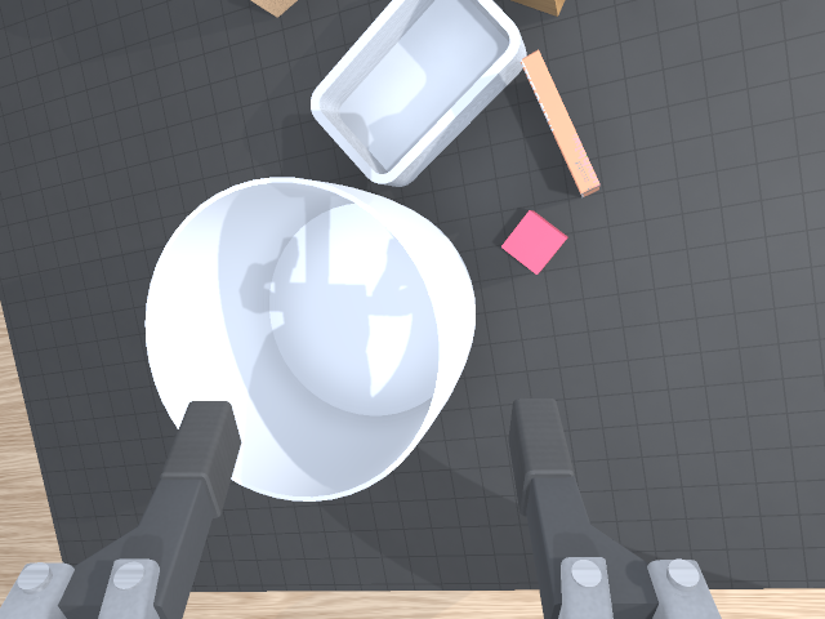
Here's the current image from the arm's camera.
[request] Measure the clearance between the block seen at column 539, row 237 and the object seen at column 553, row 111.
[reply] 2.8 cm
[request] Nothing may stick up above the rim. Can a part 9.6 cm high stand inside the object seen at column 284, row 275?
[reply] yes
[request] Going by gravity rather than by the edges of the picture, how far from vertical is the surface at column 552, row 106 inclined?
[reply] 90°
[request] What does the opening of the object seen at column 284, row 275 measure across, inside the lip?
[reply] 18.8 cm
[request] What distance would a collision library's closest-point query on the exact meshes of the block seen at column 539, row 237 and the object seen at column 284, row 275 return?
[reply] 3.1 cm
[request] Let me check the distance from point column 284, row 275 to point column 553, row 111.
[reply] 25.2 cm
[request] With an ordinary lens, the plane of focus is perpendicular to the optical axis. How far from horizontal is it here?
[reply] 18°
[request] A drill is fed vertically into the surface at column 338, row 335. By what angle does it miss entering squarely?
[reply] 0°
